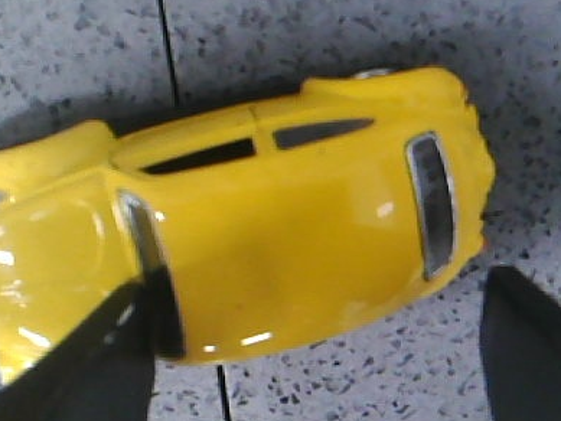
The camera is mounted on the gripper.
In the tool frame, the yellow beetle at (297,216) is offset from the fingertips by 0.5 cm to the left, 1.9 cm up and 0.4 cm forward.
